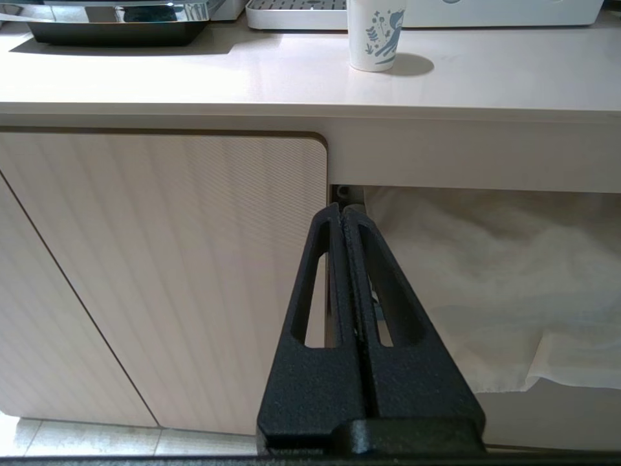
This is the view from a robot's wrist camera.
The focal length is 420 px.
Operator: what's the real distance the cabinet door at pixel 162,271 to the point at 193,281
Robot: Best guess: 4.8 cm.
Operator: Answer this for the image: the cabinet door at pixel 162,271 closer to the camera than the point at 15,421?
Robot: Yep
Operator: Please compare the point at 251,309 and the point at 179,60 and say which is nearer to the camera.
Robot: It's the point at 179,60.
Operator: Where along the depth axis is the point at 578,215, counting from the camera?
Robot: I'd estimate 71.0 cm.
